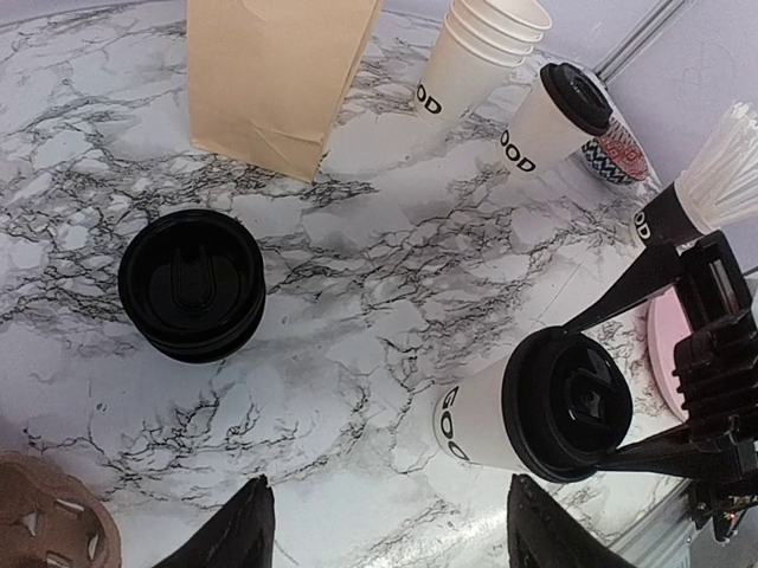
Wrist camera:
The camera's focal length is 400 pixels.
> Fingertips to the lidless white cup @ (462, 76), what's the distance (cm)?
~35.6 cm
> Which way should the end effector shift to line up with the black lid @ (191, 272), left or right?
left
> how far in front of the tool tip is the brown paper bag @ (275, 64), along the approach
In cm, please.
~19.0 cm
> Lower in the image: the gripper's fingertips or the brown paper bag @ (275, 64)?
the gripper's fingertips
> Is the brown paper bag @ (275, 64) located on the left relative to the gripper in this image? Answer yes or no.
yes
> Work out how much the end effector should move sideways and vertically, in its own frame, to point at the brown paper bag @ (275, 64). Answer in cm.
left by 7.0 cm, up by 12.6 cm
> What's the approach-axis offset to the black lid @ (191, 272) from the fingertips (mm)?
~152 mm
